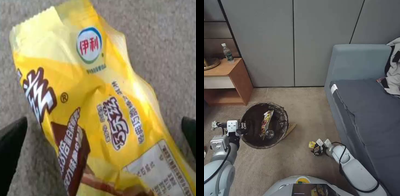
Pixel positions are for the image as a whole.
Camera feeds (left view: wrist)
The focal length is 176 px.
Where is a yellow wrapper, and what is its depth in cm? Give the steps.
Pixel: (95, 109)
Endpoints: (58, 161), (159, 110)
Size in pixels = √((159 − 58)² + (161 − 110)²) = 113 px
Actual size ≈ 6.8 cm
Depth = focal length × actual size ÷ size in pixels = 176 × 6.8 ÷ 113 = 10.6 cm
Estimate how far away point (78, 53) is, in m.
0.10
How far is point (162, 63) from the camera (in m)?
0.13
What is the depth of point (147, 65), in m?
0.13
